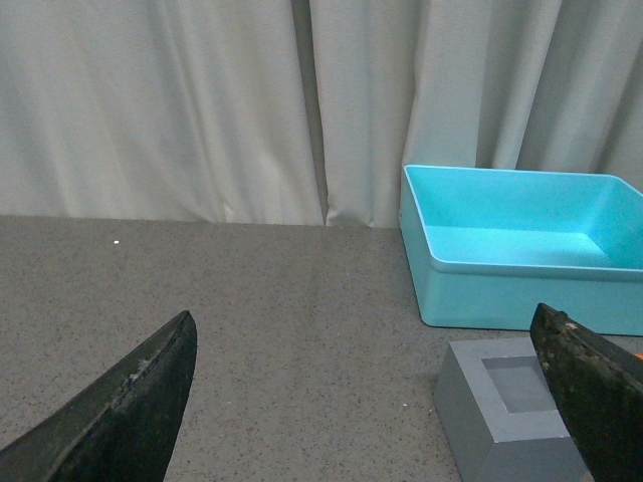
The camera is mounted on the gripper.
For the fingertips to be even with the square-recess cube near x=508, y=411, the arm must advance 13 cm.
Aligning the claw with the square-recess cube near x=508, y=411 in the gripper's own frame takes 14 cm to the right and 20 cm down.
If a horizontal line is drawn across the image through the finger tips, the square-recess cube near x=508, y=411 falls below it.
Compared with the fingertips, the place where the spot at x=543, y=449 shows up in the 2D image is lower.
